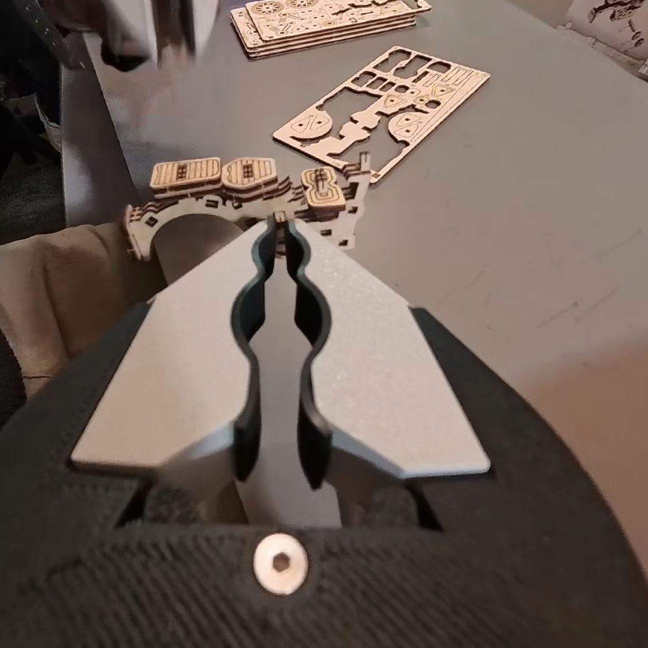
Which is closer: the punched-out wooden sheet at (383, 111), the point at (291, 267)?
the point at (291, 267)
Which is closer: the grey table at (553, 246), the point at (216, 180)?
the point at (216, 180)
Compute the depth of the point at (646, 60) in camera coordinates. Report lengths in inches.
13.1 inches
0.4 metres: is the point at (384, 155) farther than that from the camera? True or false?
false
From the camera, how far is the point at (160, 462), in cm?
6.6 centimetres
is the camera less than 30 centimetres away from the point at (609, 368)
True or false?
true
